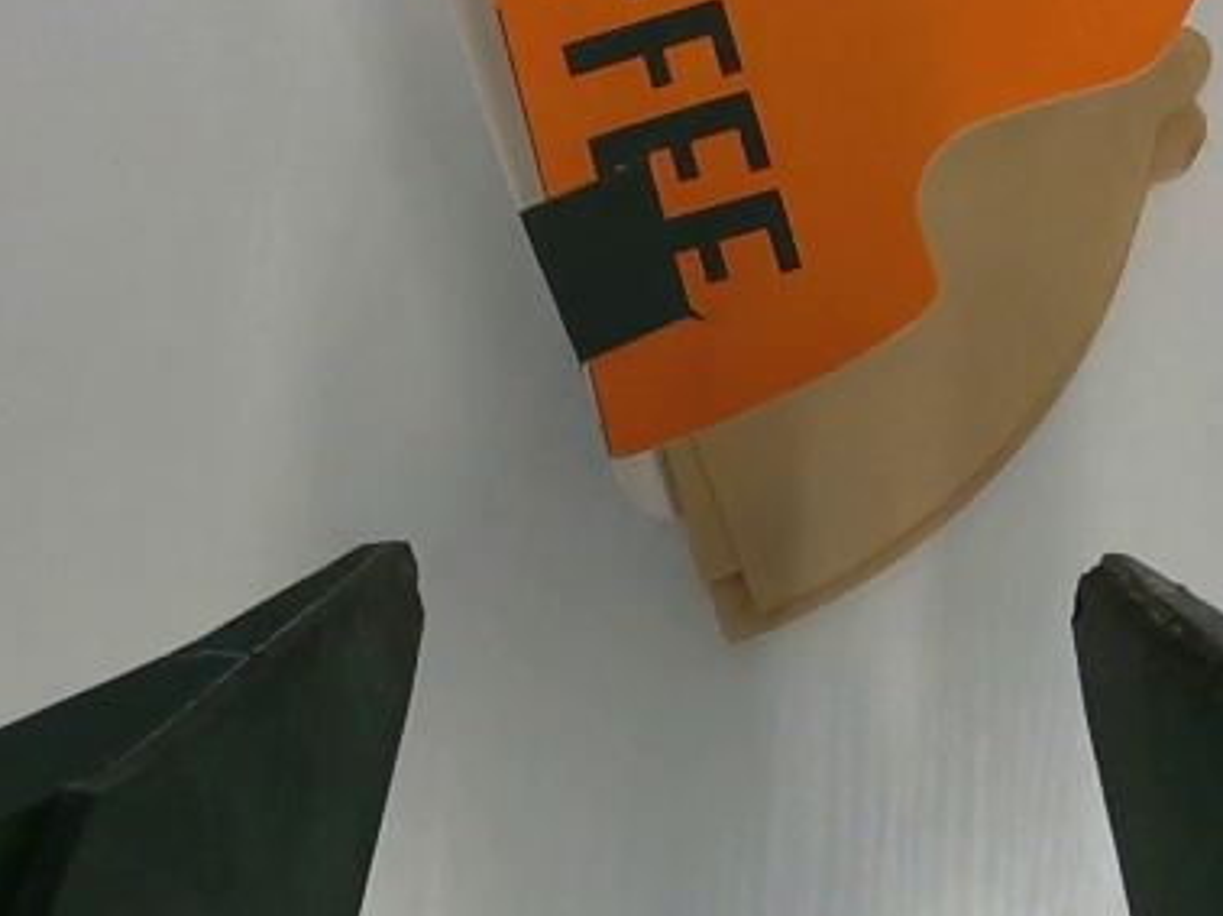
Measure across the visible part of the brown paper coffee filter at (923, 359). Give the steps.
Real size ≈ 13.0 cm
Edges: (711, 588), (1208, 55)
Size in pixels = √((1208 - 711)² + (588 - 55)²) = 729 px
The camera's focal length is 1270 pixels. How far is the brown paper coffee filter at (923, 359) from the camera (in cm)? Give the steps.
Depth = focal length · real size / size in pixels = 1270 · 13.0 / 729 = 22.6 cm
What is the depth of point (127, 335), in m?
0.23
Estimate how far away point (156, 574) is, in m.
0.23
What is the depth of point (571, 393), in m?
0.23
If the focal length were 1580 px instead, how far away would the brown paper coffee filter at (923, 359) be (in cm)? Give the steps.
Depth = focal length · real size / size in pixels = 1580 · 13.0 / 729 = 28.2 cm
